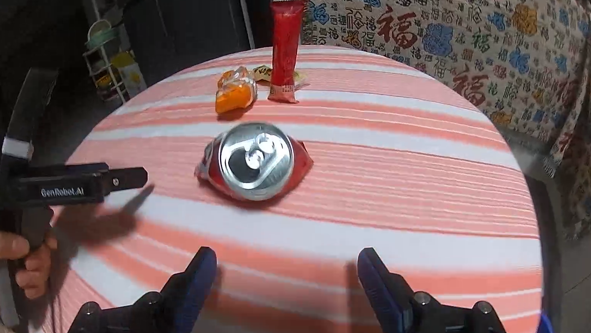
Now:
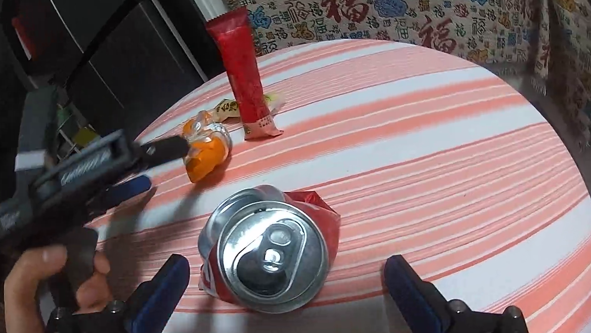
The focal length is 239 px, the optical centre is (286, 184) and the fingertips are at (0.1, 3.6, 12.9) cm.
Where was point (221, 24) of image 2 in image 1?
[282, 7]
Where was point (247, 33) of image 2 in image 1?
[298, 20]
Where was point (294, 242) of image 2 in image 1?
[273, 153]
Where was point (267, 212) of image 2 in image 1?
[263, 130]
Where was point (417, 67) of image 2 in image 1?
[427, 94]
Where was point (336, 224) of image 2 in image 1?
[306, 163]
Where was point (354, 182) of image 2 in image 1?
[333, 147]
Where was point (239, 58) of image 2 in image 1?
[286, 36]
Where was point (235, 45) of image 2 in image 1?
[286, 26]
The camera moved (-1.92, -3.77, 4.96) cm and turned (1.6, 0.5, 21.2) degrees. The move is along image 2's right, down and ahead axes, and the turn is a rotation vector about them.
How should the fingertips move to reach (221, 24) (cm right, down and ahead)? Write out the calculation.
In image 1: (282, 7)
Lens distortion: too large to triangulate
Depth ≈ 15.5 cm
Right of the camera ≈ -5.3 cm
Down from the camera ≈ -12.9 cm
Offset = (right, down, depth) - fingertips = (-5.3, -12.9, 15.5) - (0.1, 3.6, 12.9) = (-5.4, -16.5, 2.6) cm
Between the fingers? no
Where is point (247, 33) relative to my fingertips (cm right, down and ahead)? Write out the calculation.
In image 1: (298, 20)
Lens distortion: too large to triangulate
Depth ≈ 16.0 cm
Right of the camera ≈ -3.1 cm
Down from the camera ≈ -12.0 cm
Offset = (right, down, depth) - fingertips = (-3.1, -12.0, 16.0) - (0.1, 3.6, 12.9) = (-3.2, -15.6, 3.1) cm
Between the fingers? no
